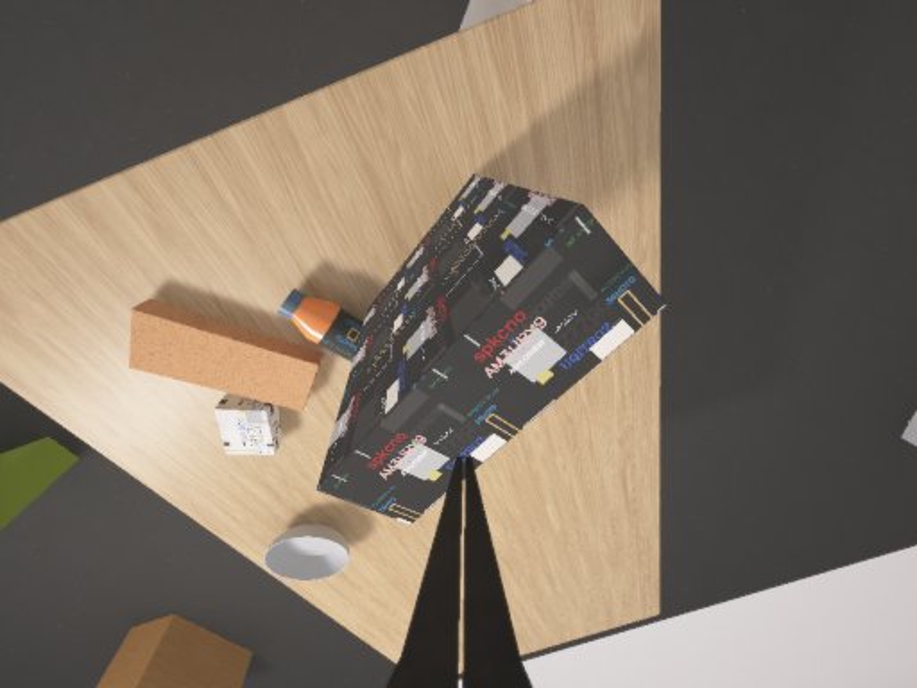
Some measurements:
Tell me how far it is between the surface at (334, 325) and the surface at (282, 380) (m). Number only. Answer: 0.10
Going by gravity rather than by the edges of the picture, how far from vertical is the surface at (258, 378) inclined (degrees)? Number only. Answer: 90
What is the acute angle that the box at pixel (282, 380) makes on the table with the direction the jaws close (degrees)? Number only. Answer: 26
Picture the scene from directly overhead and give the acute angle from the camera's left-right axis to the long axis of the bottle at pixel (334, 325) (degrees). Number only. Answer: 40
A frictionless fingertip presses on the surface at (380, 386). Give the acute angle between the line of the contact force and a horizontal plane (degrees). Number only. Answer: 0
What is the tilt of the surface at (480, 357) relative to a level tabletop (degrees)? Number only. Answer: 0
